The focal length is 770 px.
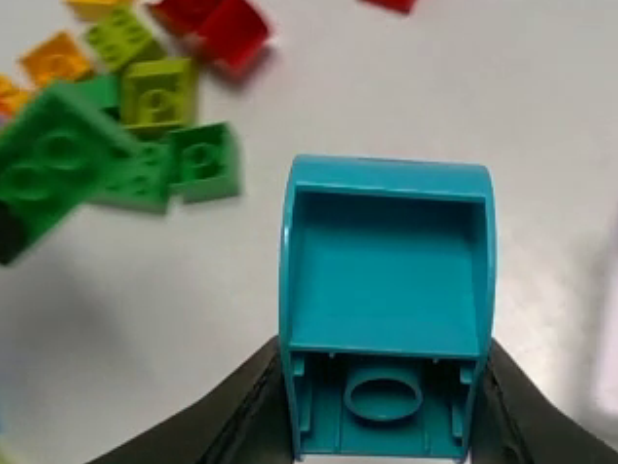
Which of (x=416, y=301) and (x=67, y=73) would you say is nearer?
(x=416, y=301)

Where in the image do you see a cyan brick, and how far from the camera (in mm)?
[386, 309], 127 mm

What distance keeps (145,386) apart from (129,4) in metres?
0.220

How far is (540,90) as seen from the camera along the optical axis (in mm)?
389

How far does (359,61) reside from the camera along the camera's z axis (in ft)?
1.379

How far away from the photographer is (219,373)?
0.379 meters

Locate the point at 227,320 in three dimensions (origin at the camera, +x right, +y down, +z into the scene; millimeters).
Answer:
(-40, 44, 387)

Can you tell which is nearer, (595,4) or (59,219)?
(59,219)

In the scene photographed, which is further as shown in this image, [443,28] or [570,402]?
[443,28]

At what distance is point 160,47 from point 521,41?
197mm

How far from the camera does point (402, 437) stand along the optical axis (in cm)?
13.8

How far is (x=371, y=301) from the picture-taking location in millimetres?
127

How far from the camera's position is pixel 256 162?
414 mm

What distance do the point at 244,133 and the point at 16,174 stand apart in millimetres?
182

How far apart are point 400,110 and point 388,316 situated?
292 millimetres

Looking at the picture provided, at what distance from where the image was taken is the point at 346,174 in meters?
0.129

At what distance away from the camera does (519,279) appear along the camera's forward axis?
0.358m

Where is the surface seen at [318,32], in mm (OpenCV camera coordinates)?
(7, -111, 433)
